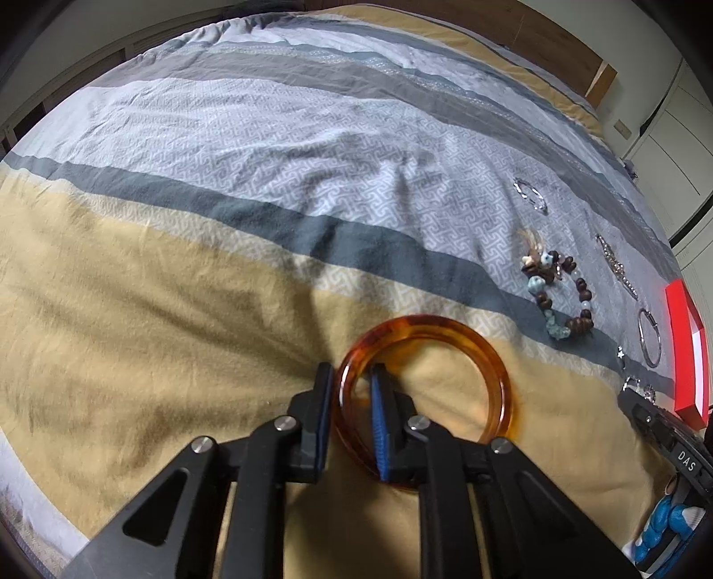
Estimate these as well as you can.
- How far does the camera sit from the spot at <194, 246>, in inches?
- 4.3 inches.
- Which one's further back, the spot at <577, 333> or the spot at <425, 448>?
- The spot at <577, 333>.
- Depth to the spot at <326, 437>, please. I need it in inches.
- 3.0 inches.
